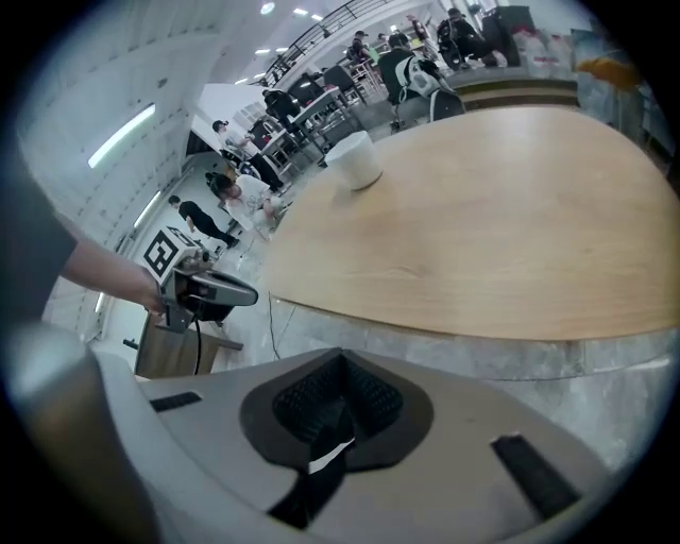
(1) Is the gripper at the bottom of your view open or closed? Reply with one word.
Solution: Closed
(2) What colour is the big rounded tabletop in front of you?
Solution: The big rounded tabletop is a light wood brown.
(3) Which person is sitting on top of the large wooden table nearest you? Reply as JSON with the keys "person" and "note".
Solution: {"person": null, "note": "Nobody is sitting on the large wooden table; the only thing standing on it is a white cup-like container."}
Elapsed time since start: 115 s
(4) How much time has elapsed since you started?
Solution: 115 seconds have elapsed since the start.
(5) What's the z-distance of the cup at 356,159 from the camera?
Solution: approximately 294mm
